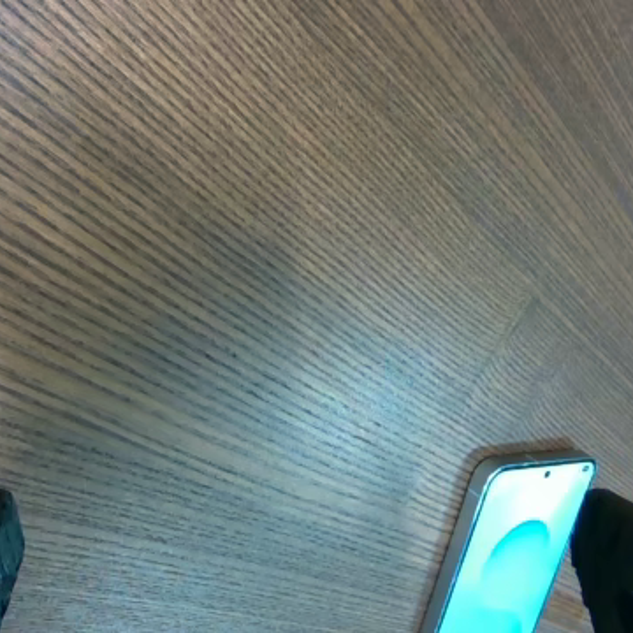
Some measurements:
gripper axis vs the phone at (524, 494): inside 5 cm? no
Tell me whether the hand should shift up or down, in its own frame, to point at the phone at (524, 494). Move down.
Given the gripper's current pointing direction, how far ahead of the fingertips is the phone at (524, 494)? The phone at (524, 494): 9.4 cm.
